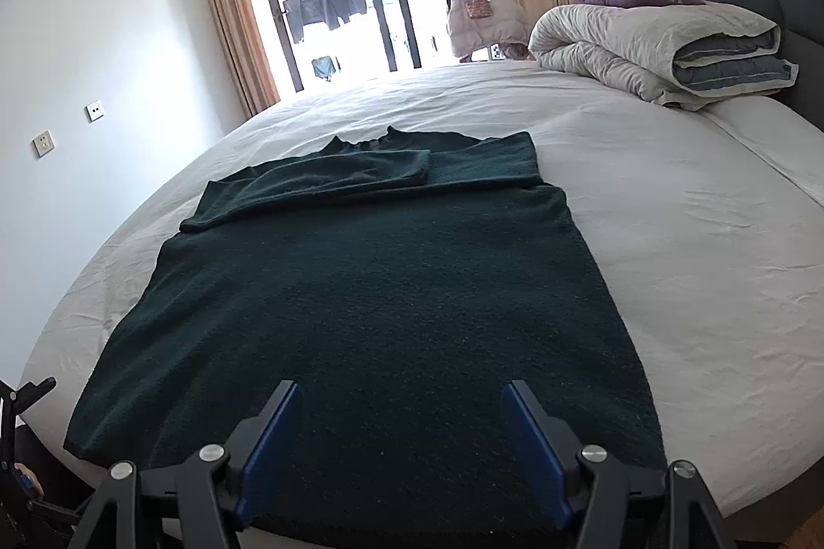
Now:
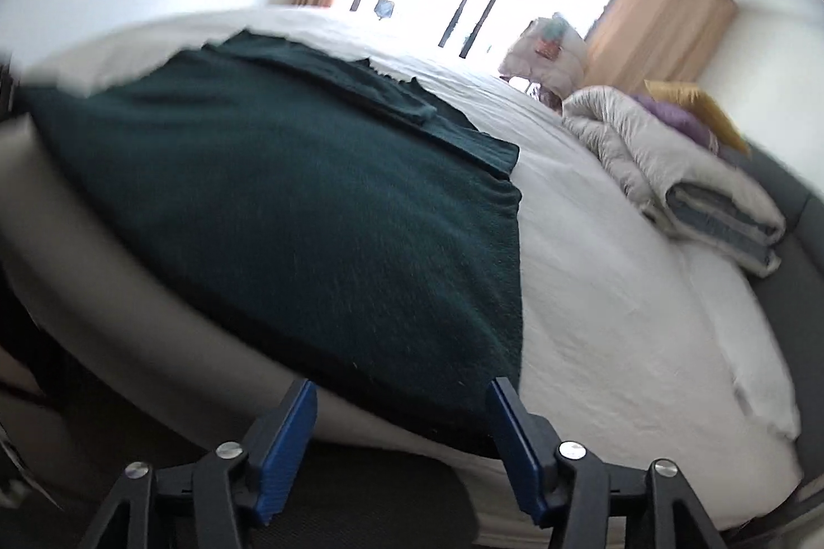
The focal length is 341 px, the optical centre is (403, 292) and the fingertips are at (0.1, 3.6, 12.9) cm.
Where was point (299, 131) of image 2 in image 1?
[312, 279]
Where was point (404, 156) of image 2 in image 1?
[430, 233]
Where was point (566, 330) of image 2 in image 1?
[688, 328]
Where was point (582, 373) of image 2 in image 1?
[721, 368]
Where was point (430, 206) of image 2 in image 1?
[486, 281]
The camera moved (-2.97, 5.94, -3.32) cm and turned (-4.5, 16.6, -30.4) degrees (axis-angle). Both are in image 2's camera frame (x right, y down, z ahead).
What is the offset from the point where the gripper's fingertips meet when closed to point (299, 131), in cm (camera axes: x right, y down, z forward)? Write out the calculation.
Same point in image 1: (312, 279)
Lens distortion: too large to triangulate
Depth ~ 26.8 cm
Right of the camera ~ -9.2 cm
Down from the camera ~ -14.3 cm
From the fingertips = (right, down, depth) - fingertips = (-9.2, -14.3, 26.8) - (0.1, 3.6, 12.9) = (-9.3, -17.9, 13.9) cm
If I closed now, would that point be between the fingertips? no
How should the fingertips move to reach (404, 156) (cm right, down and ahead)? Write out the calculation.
Same point in image 1: (430, 233)
Lens distortion: too large to triangulate
Depth ~ 31.6 cm
Right of the camera ~ 0.1 cm
Down from the camera ~ -13.4 cm
From the fingertips = (right, down, depth) - fingertips = (0.1, -13.4, 31.6) - (0.1, 3.6, 12.9) = (0.0, -17.0, 18.7) cm
If I closed now, would that point be between the fingertips? no
